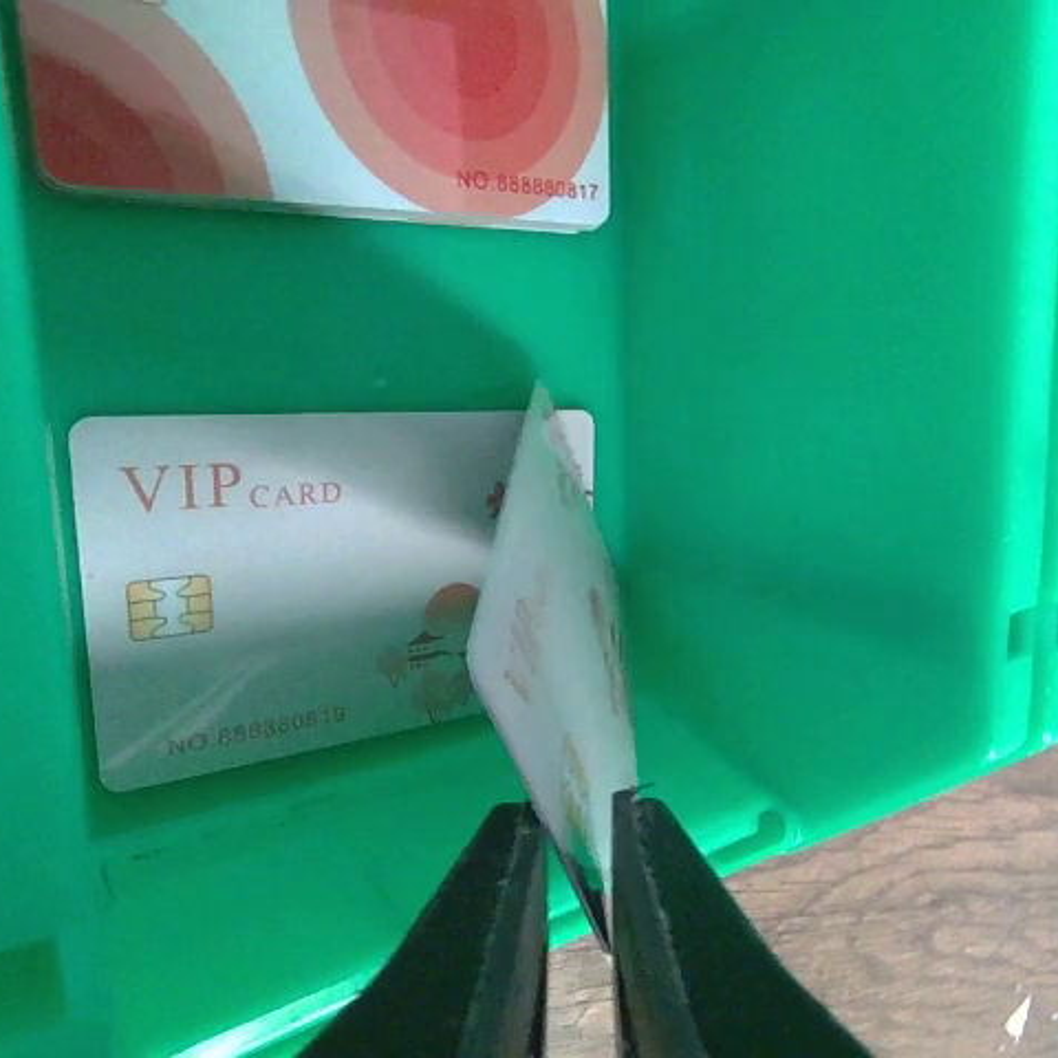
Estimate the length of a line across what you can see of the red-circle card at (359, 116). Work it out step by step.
True size ≈ 8.4 cm
Endpoints: (29, 116), (607, 116)
Size in the image = 607 - 29 = 578 px
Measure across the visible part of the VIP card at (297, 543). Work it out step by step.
True size ≈ 5.3 cm
Endpoints: (294, 416), (304, 753)
Size in the image = √((304 - 294)² + (753 - 416)²) = 337 px
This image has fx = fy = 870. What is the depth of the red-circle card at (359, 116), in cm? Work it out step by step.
Distance from the camera = focal length · true size / size in the image = 870 · 8.4 / 578 = 12.6 cm
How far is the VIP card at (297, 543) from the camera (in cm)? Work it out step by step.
Distance from the camera = focal length · true size / size in the image = 870 · 5.3 / 337 = 13.7 cm
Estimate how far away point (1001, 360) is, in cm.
10.3
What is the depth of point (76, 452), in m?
0.113
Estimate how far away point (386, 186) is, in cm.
12.6
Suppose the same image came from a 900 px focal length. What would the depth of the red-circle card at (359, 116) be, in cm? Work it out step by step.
Distance from the camera = focal length · true size / size in the image = 900 · 8.4 / 578 = 13.1 cm
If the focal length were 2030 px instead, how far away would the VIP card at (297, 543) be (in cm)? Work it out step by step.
Distance from the camera = focal length · true size / size in the image = 2030 · 5.3 / 337 = 31.9 cm
